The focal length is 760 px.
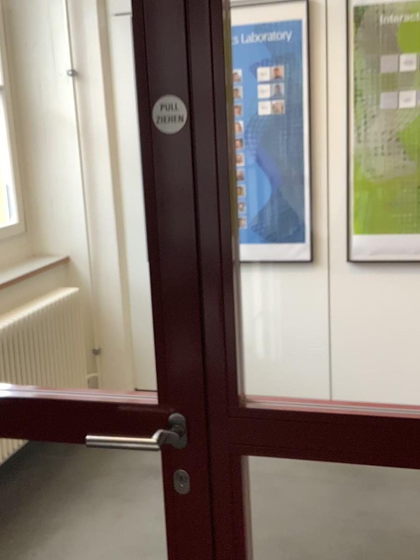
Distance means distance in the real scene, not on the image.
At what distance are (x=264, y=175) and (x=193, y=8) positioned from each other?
2771mm

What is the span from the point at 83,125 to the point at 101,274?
0.83 m

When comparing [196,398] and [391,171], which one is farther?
[391,171]

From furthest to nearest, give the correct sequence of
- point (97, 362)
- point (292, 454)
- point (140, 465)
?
point (97, 362)
point (140, 465)
point (292, 454)

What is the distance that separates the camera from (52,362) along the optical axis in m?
3.84

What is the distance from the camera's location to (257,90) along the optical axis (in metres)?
3.87

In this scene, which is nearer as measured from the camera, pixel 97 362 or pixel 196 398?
pixel 196 398

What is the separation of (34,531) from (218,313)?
6.82 feet

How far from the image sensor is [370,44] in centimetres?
369

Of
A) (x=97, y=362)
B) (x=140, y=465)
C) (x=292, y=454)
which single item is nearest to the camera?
(x=292, y=454)

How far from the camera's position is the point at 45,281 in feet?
13.6

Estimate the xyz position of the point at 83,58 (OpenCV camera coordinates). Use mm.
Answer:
(-675, -1185, 4047)

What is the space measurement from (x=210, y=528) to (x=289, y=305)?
8.87ft

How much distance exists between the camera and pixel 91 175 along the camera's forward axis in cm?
419

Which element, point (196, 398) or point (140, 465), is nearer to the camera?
point (196, 398)

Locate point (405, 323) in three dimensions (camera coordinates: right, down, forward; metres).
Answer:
(1.00, 0.22, 3.92)

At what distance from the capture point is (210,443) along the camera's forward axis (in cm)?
137

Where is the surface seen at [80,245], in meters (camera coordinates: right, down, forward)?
(-0.74, -0.19, 4.30)

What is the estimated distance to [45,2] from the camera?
4.05 metres

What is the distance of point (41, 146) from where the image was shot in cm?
423

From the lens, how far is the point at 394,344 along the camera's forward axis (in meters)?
3.96

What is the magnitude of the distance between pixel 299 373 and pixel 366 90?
1518mm

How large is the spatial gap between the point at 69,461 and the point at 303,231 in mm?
1660
